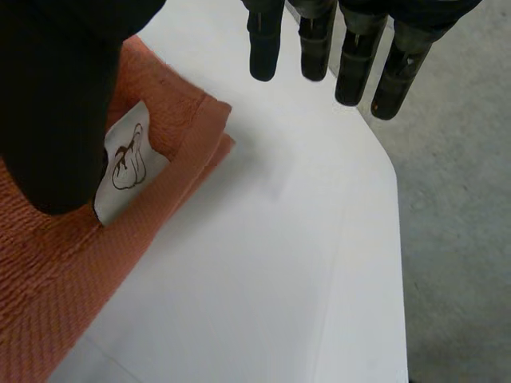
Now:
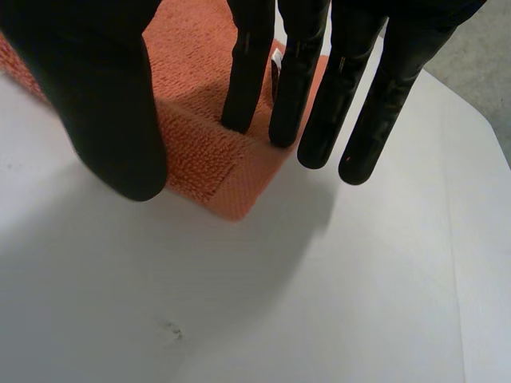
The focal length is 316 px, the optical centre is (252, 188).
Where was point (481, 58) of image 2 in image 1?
[405, 110]
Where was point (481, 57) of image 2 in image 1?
[405, 109]
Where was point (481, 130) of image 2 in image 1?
[386, 187]
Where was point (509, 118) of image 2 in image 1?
[412, 172]
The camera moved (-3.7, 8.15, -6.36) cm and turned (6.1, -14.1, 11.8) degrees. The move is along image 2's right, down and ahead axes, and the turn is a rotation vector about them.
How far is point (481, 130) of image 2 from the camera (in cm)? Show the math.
Match in image 1: (386, 187)
Lens distortion: small
Corrected for the turn = (386, 187) rotated by (-6.1, 14.1, -11.8) degrees = (490, 183)
Shift in y = 183 - 130 = 53 px
Pixels from centre = 183 - 188 = -5 px
Depth = (focal length * move down - pixels from centre * move ahead) / shift = (316 * 8.15 - (-5) * (-6.36)) / 53 = (2575.4 - 31.8) / 53 = 2543.6 / 53 = 48.0 cm
